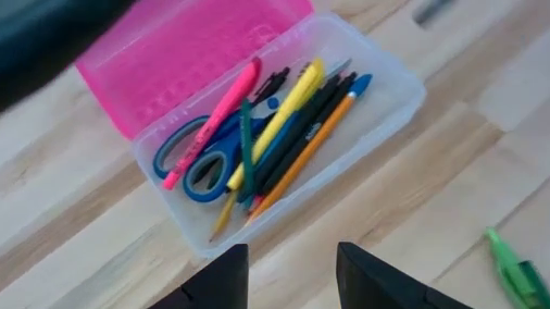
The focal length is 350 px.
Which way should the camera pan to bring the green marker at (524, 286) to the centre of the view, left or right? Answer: right
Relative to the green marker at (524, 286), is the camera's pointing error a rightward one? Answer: no
